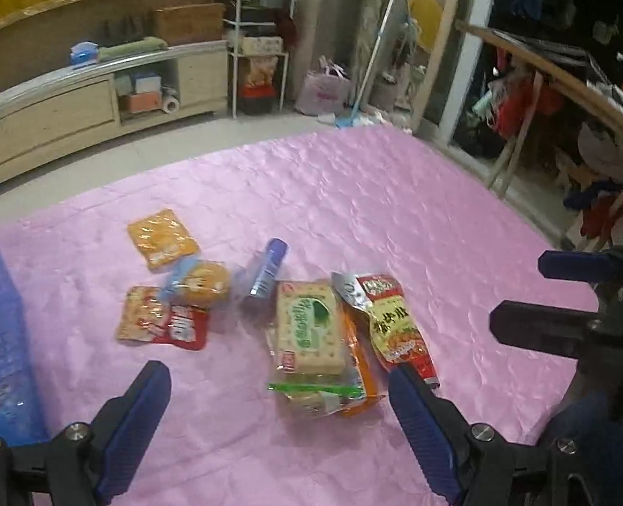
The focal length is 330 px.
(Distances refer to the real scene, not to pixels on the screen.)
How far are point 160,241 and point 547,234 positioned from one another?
69.09 inches

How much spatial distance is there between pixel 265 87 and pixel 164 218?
148.7cm

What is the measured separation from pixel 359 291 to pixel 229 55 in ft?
5.07

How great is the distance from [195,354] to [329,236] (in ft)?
0.66

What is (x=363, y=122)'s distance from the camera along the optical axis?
174.1 cm

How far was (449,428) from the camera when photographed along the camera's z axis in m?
0.07

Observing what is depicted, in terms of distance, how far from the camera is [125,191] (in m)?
0.39

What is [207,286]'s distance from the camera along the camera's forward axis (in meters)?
0.27

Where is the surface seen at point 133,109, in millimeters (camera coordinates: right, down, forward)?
(-805, -687, 1259)

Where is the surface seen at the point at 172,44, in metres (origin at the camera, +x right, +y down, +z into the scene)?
(-0.618, -1.004, 1.220)

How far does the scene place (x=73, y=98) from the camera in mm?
1012

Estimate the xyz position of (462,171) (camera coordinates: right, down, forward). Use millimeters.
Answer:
(292, -159, 575)

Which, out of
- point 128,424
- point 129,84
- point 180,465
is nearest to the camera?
point 128,424

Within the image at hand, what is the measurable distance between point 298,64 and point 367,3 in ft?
1.89

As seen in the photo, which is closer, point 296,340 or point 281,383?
point 281,383

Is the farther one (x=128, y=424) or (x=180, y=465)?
(x=180, y=465)

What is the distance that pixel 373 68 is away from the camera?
5.578 ft

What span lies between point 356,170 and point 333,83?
1.38m

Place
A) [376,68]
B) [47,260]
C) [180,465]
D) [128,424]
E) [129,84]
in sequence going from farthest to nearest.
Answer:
[376,68], [129,84], [47,260], [180,465], [128,424]

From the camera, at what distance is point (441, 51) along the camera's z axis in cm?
142.6

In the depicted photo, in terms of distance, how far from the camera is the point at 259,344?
0.27 metres

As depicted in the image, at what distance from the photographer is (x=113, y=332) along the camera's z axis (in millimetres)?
248
